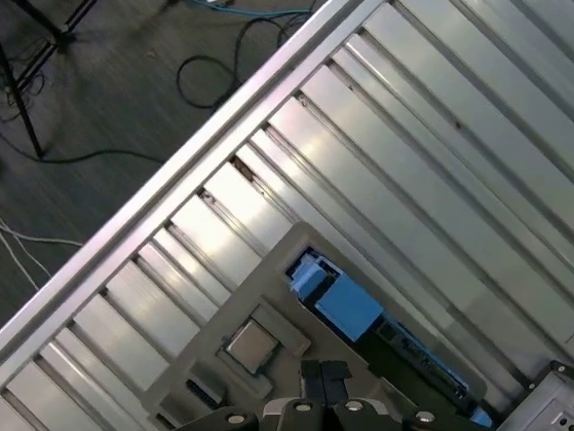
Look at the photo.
**Question:** How far apart are the spot at pixel (342, 406) and the spot at pixel (23, 170) in real space, point to point? I need it in metres. Format: JSON
**Answer:** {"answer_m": 1.357}

**Question:** The spot at pixel (342, 406) is how far from the camera? I need it in metres. Format: JSON
**Answer:** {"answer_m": 0.117}

**Question:** What's the straight distance from the spot at pixel (310, 183) over to the spot at pixel (132, 32)? I need it in metres. Format: JSON
**Answer:** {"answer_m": 1.112}

**Question:** Can you tell how far the spot at pixel (80, 405) is from the camera? I need it in metres. Format: JSON
**Answer:** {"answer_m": 0.348}

**Question:** what's the real distance the spot at pixel (558, 395) to the spot at pixel (425, 248)
I need it in metres. Format: JSON
**Answer:** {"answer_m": 0.163}

**Question:** What's the distance from my viewpoint to the spot at pixel (558, 395)? I need it in metres. Format: JSON
**Answer:** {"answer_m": 0.330}

**Question:** quick q: the spot at pixel (23, 170) under 0.6 m from the cam? Format: JSON
**Answer:** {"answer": false}

